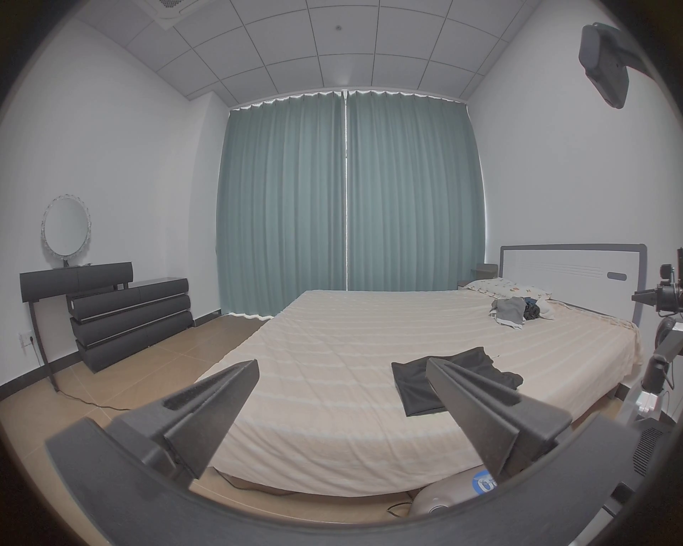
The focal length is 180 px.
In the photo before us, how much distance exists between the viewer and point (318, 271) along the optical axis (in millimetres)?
2036

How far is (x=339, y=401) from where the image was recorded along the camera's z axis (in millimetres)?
371

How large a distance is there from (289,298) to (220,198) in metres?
1.553

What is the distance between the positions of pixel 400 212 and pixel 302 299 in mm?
1385

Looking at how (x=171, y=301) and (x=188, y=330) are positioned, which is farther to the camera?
(x=188, y=330)

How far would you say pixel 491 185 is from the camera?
1.625m

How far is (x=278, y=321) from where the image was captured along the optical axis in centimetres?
86.7

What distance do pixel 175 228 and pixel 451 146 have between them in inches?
131.59

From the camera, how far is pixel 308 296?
4.769ft

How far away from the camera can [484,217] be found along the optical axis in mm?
1821

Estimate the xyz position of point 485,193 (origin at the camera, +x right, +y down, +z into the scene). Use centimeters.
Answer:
(173.1, -95.5, 175.1)

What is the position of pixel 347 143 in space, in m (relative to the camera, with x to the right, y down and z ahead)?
(0.072, -1.487, 1.855)

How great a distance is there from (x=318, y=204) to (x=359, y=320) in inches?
58.19

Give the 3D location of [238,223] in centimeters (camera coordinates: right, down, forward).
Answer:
(-123.4, -59.9, 202.3)

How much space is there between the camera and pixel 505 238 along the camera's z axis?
4.920 ft

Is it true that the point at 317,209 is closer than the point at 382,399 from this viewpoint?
No

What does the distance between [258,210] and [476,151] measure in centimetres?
281.1

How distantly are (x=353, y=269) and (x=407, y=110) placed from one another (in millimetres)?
2128

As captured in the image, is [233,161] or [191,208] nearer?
[191,208]

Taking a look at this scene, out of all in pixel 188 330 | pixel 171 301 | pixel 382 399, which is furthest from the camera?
pixel 188 330

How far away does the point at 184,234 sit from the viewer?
1.587 m

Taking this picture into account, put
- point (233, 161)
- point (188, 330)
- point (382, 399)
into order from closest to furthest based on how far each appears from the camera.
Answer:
point (382, 399), point (188, 330), point (233, 161)

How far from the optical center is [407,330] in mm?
769
